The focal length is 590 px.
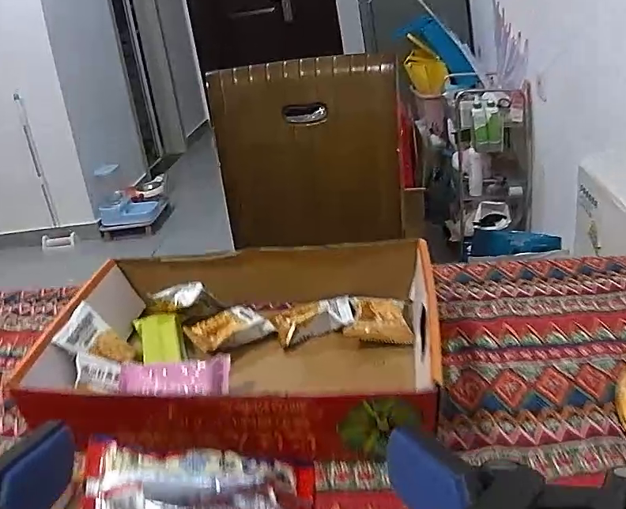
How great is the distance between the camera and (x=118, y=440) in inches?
15.94

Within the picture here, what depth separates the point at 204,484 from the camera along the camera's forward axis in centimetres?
33.4

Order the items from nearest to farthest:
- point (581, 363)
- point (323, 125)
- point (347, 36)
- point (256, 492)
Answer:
1. point (256, 492)
2. point (581, 363)
3. point (323, 125)
4. point (347, 36)

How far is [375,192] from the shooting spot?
117.5 cm

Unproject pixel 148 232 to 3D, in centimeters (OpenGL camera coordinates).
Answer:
(-80.2, 11.1, -281.3)

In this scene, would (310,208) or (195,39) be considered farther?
(195,39)

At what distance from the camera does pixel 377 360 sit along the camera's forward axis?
49.8 cm

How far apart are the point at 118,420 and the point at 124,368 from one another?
0.074 meters

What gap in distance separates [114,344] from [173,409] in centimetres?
15.1

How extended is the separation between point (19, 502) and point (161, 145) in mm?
4033

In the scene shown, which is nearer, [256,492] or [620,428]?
[256,492]

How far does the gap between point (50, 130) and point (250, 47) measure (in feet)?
7.503

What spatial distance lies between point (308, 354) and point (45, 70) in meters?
2.524

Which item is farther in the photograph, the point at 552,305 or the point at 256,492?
the point at 552,305

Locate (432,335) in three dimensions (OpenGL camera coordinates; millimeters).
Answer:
(85, -56, -404)

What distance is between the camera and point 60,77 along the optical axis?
2536 millimetres

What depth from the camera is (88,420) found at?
0.399m

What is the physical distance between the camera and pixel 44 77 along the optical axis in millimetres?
2499

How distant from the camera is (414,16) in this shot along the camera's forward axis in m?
2.721

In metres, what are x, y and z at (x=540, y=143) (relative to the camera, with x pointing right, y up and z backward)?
(0.734, 0.359, -1.768)

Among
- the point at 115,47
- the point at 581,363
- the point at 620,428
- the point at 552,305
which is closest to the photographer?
the point at 620,428

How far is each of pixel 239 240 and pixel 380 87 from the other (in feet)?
1.426

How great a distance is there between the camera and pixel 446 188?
7.211ft
